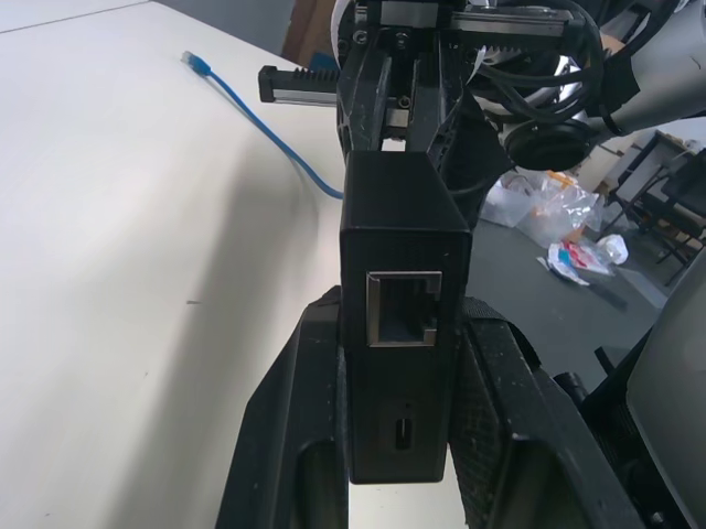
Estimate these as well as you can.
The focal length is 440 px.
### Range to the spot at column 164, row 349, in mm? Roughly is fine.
183 mm or so.

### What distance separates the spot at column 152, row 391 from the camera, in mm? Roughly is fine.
The spot at column 152, row 391 sits about 167 mm away.

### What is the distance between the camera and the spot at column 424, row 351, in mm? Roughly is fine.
The spot at column 424, row 351 sits about 73 mm away.

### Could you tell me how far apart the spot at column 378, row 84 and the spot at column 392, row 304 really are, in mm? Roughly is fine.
The distance is about 83 mm.

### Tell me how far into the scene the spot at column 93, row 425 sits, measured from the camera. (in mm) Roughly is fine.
Close to 150 mm.

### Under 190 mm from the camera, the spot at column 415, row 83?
Yes

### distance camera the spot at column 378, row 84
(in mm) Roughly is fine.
That's 128 mm.

